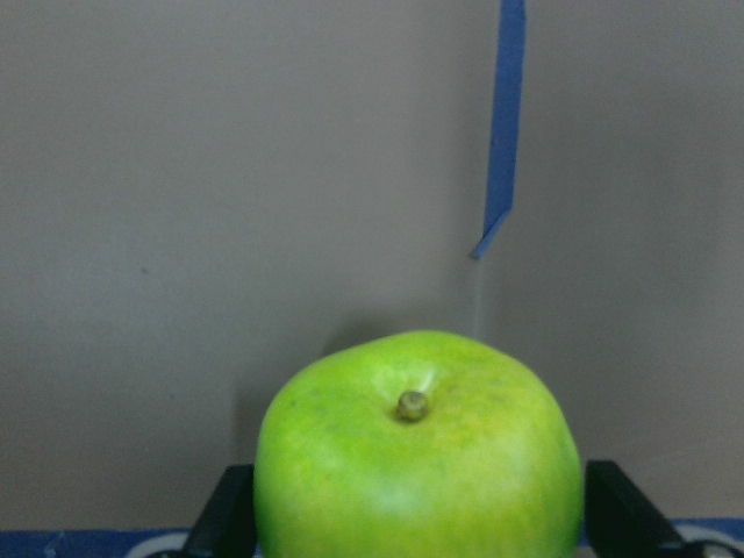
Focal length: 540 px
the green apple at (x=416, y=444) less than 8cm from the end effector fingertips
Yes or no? Yes
